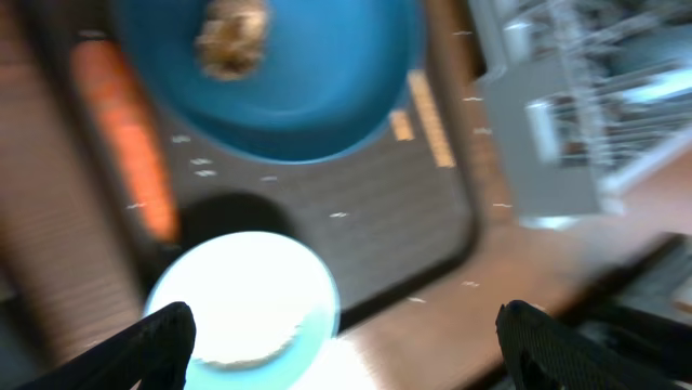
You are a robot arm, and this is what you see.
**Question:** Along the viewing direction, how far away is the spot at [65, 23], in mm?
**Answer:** 228

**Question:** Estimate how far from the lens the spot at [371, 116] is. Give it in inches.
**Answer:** 10.7

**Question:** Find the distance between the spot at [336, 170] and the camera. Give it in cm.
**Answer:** 29.9

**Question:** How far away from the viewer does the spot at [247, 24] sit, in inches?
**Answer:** 9.6

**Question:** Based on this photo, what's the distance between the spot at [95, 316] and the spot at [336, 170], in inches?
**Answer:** 8.0

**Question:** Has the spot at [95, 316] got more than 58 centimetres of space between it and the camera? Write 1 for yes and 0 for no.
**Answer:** 0

